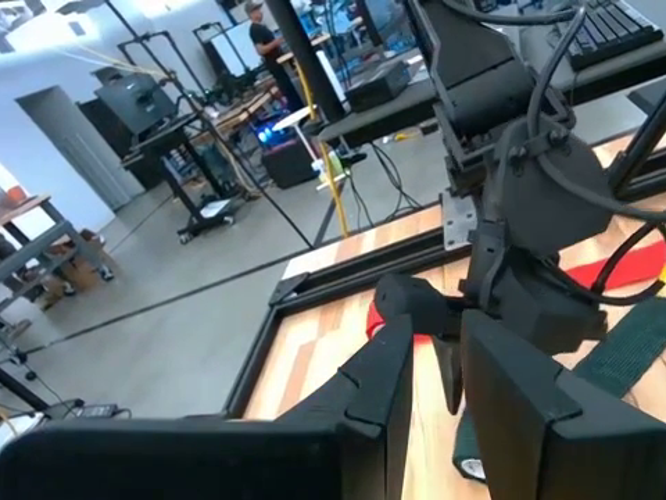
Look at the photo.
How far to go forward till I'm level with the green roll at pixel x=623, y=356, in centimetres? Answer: 24.5 centimetres ahead.
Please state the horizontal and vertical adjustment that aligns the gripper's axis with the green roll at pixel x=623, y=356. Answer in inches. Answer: Aligning the claw with the green roll at pixel x=623, y=356 in gripper coordinates takes 7.4 inches right and 6.4 inches down.
